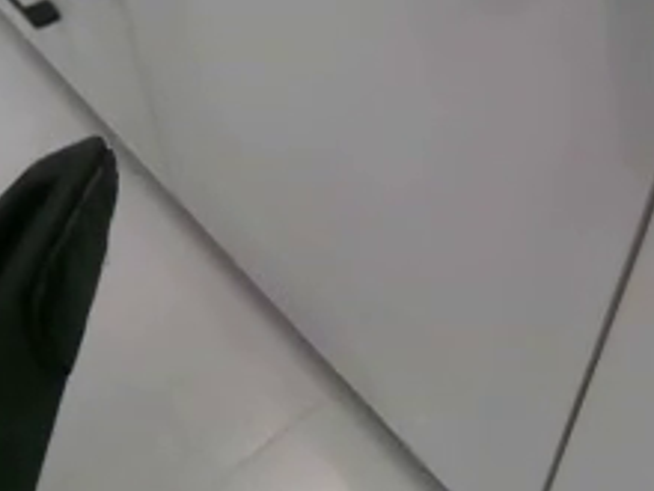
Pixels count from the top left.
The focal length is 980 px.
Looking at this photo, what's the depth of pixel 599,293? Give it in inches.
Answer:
14.1 inches or so.
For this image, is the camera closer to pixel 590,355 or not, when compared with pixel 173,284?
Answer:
Yes
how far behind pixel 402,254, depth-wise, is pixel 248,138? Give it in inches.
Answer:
I'd say 3.7 inches.
